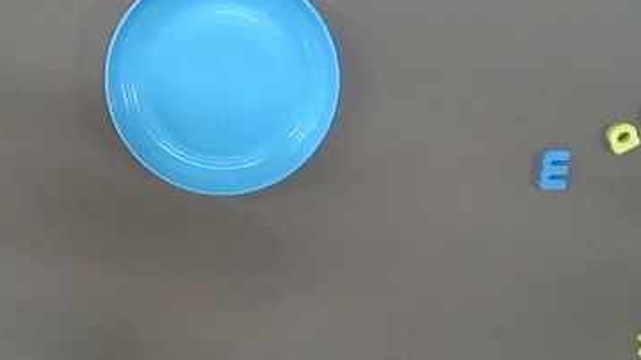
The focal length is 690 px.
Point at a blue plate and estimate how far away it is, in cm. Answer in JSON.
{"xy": [221, 66], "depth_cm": 59.5}
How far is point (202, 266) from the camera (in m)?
0.649
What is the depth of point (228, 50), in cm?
59.3
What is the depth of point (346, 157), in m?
0.624
